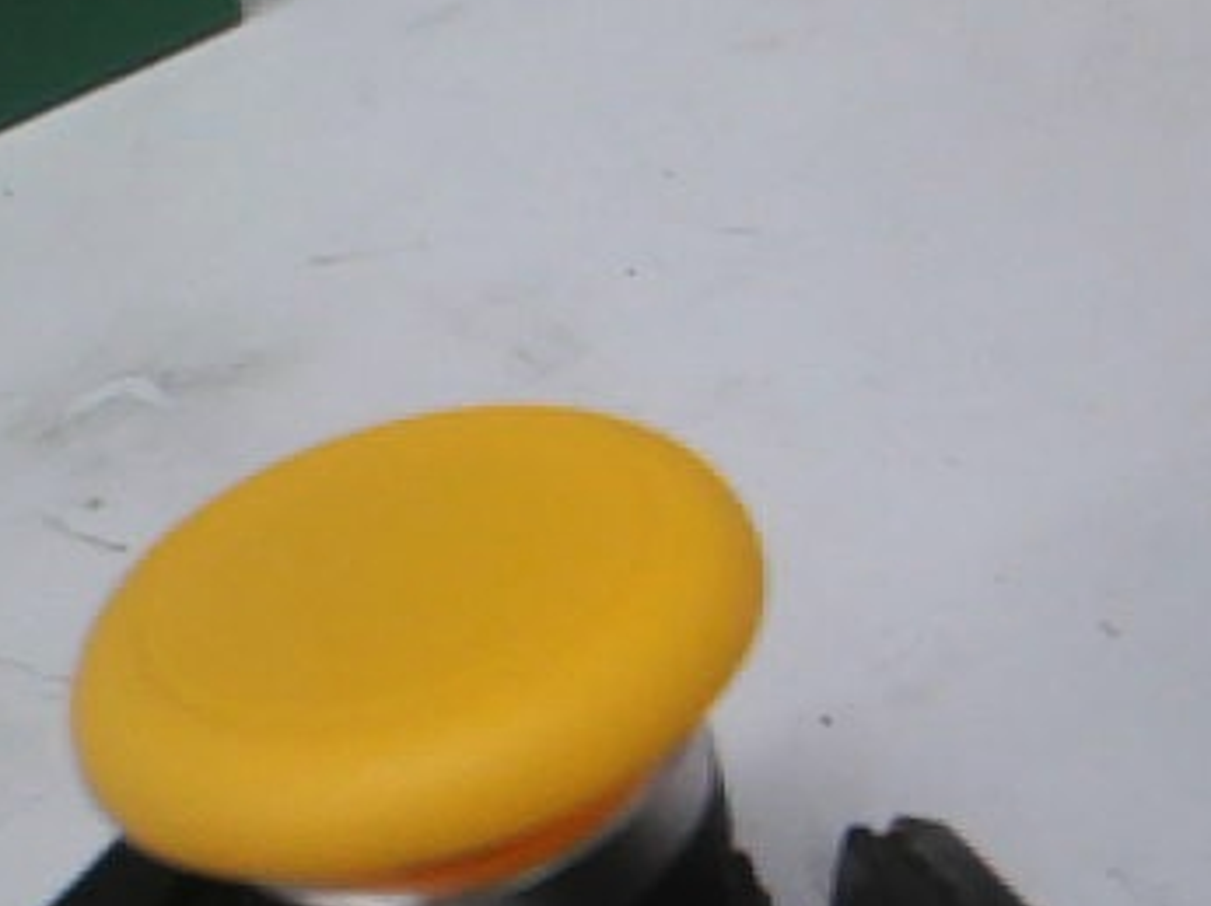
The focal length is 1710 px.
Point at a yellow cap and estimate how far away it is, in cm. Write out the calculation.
Location: (407, 659)
Opposite edges: (85, 648), (743, 648)
Span in pixels = 743 - 85 = 658 px
Real span ≈ 4.0 cm
Depth = focal length * real span / span in pixels = 1710 * 4.0 / 658 = 10.4 cm
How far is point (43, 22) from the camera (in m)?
0.230
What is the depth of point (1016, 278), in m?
0.204
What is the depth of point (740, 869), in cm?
12.1
